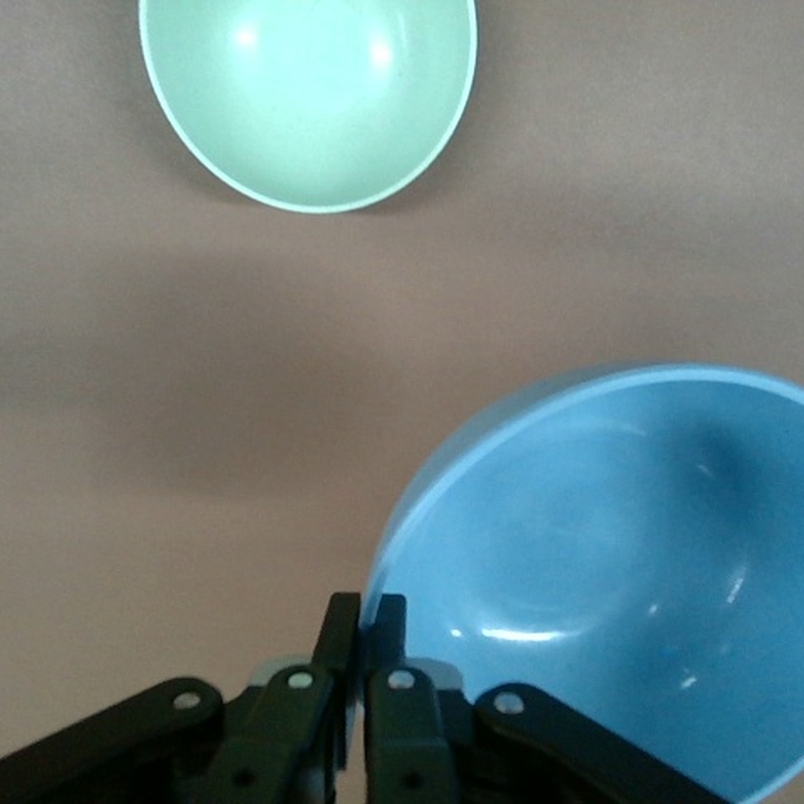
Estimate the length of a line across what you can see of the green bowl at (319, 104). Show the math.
Actual size ≈ 12.6 cm
Edge pixels: (163, 106), (463, 106)
Size in the image = 463 − 163 = 300 px
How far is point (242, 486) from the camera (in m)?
0.40
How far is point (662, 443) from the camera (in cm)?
18.3
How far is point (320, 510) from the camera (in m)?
0.41
